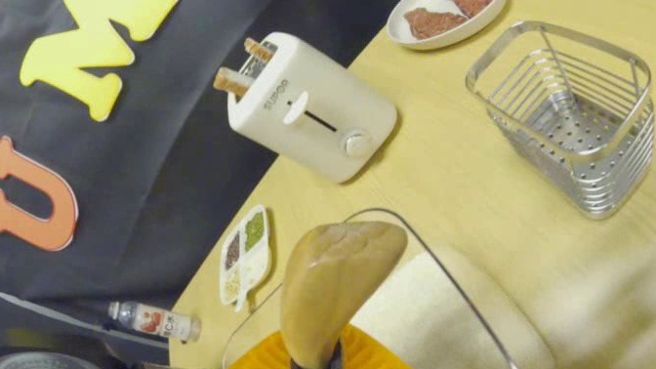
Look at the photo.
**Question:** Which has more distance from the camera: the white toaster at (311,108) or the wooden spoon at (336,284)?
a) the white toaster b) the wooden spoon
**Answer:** a)

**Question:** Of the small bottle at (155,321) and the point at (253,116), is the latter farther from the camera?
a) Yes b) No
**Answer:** b)

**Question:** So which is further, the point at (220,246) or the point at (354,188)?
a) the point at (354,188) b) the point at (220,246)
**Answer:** b)

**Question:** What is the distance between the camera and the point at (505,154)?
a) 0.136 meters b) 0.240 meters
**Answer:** b)

